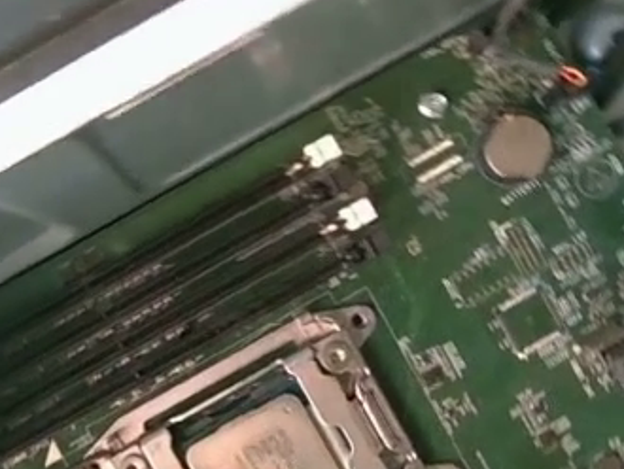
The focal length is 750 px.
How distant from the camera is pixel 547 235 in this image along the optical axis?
242mm

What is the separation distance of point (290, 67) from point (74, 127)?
97 mm

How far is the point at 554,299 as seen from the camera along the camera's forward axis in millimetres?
241

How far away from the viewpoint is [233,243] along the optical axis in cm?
22.4

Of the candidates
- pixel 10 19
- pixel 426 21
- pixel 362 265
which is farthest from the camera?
pixel 362 265

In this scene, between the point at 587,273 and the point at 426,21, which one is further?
the point at 587,273

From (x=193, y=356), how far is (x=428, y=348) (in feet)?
0.23

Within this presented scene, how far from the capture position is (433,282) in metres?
0.24

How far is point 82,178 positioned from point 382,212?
0.11 m

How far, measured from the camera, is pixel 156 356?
0.22m

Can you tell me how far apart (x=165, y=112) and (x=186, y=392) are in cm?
10.8

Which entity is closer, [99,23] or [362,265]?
[99,23]

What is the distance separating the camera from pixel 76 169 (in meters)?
0.15

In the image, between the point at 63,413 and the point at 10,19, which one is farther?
the point at 63,413

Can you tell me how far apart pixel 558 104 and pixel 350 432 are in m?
0.12

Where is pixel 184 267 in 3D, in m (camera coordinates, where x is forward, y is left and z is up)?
(0.225, 0.039, -0.010)

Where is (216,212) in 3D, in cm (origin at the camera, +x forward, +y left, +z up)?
(22.6, 2.9, 0.7)

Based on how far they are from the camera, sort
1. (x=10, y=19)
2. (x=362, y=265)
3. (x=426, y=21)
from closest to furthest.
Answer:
(x=10, y=19)
(x=426, y=21)
(x=362, y=265)

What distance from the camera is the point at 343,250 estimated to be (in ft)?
0.75

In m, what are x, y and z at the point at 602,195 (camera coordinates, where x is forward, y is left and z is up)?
(0.244, -0.088, 0.012)

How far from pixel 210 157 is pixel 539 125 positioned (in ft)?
0.32

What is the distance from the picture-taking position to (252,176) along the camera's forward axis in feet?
0.75

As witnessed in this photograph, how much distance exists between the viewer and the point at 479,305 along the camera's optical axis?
0.780 feet
